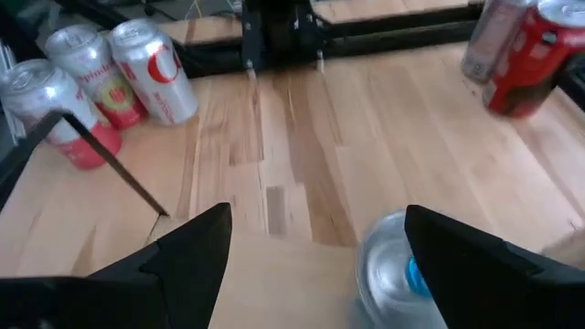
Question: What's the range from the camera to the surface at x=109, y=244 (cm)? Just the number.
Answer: 31.3

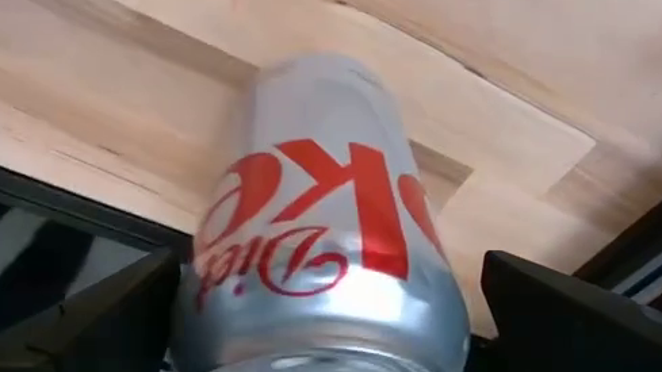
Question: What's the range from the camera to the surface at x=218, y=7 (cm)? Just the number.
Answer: 15.4

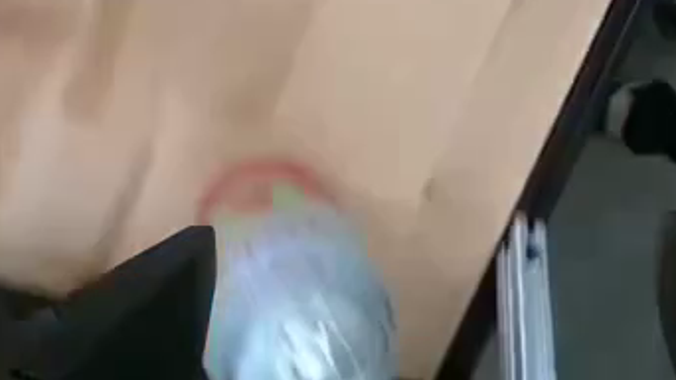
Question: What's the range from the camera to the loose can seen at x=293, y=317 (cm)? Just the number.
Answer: 20.8

